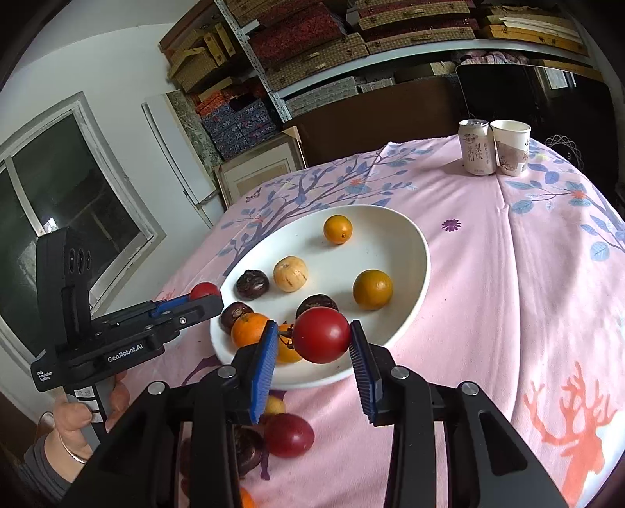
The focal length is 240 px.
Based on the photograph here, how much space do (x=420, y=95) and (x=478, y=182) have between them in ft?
2.74

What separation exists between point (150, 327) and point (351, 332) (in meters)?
0.13

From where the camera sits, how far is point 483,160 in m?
0.29

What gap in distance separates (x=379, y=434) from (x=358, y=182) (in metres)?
0.44

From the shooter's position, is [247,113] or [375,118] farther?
[247,113]

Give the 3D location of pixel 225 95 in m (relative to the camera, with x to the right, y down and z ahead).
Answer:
(-0.590, -1.133, 1.213)

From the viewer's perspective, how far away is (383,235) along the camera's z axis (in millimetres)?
281

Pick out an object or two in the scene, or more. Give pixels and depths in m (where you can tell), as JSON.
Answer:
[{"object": "can", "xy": [475, 146], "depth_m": 0.286}, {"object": "paper cup", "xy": [510, 146]}]

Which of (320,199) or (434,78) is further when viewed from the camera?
(434,78)

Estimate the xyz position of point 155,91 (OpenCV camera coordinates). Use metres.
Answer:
(-1.066, -1.174, 1.018)

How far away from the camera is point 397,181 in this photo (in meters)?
0.40

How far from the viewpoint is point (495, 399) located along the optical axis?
0.11 metres

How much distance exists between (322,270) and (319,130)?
3.559ft

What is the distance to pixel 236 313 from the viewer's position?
26.4 cm

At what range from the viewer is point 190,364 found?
275mm

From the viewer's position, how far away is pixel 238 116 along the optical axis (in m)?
1.26

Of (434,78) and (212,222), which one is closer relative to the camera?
(434,78)

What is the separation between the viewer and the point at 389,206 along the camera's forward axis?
0.36 m
